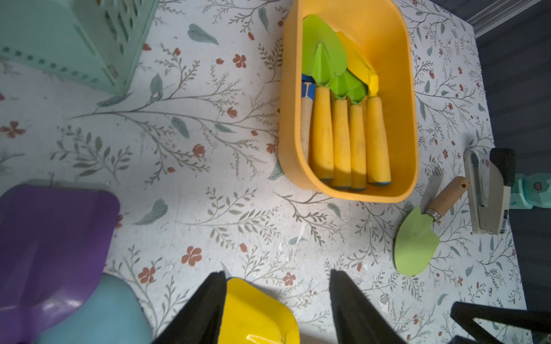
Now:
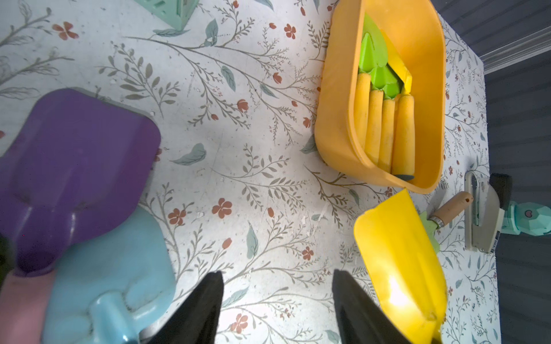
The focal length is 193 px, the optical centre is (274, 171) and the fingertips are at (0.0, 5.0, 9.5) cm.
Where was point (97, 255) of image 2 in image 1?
[70, 333]
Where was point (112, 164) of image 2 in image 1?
[70, 247]
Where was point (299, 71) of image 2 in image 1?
[255, 99]
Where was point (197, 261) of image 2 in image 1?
[173, 311]
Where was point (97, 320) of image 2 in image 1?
out of view
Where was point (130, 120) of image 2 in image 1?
[84, 197]
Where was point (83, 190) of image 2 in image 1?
[44, 280]
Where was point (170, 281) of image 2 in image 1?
[148, 337]
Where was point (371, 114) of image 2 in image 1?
[336, 126]
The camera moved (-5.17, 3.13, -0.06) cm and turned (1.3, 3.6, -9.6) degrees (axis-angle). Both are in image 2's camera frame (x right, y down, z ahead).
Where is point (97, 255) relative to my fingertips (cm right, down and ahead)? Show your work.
Match in image 1: (70, 333)
Lens distortion: small
With the camera's turn undone = (70, 333) rotated by (-1.3, -3.6, 9.6) degrees = (10, 313)
Disparity in x = 10 − 97 = -87 px
Pixels from centre = 10 − 274 = -264 px
Depth = (focal length × move right − pixels from centre × move ahead) / disparity = (193 × (-5.17) − (-264) × (-0.06)) / (-87) = (-997.81 − 15.84) / (-87) = -1013.65 / (-87) = 11.7 cm
Right of the camera ≈ -10.8 cm
Down from the camera ≈ 4.7 cm
From the fingertips = (right, down, depth) − fingertips = (-10.8, 4.7, 11.7) − (0.0, 5.0, 9.5) = (-10.8, -0.3, 2.2) cm
If I closed now, would that point be between the fingertips? no
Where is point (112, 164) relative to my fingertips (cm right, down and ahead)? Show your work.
Match in image 1: (70, 247)
Lens distortion: small
With the camera's turn undone = (70, 247) rotated by (-1.3, -3.6, 9.6) degrees = (29, 219)
Disparity in x = 29 − 112 = -83 px
Pixels from centre = 29 − 274 = -245 px
Depth = (focal length × move right − pixels from centre × move ahead) / disparity = (193 × (-5.17) − (-245) × (-0.06)) / (-83) = (-997.81 − 14.7) / (-83) = -1012.51 / (-83) = 12.2 cm
Right of the camera = (x − centre x) × depth / focal length = (112 − 274) × 12.2 / 193 = -10.2 cm
Down from the camera = (y − centre y) × depth / focal length = (164 − 171) × 12.2 / 193 = -0.4 cm
From the fingertips = (right, down, depth) − fingertips = (-10.2, -0.4, 12.2) − (0.0, 5.0, 9.5) = (-10.2, -5.4, 2.7) cm
If I closed now, would that point be between the fingertips? no
